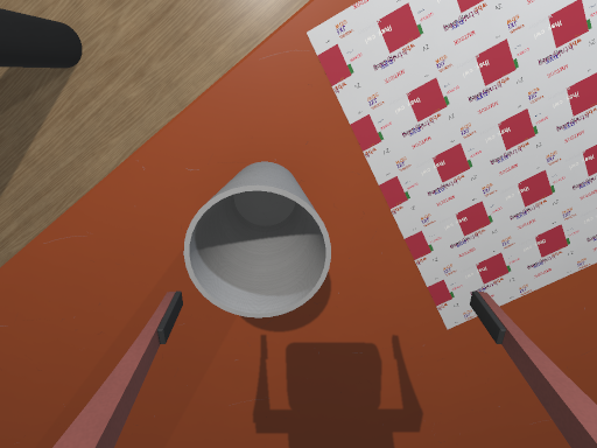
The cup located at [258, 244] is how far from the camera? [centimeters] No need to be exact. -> 30 centimeters
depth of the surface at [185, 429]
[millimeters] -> 410 millimeters
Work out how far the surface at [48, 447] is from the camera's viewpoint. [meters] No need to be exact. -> 0.41 meters
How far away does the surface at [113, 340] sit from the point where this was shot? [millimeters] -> 365 millimeters
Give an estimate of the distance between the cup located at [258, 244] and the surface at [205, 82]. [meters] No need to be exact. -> 0.67 meters
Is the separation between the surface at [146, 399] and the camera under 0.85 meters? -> Yep
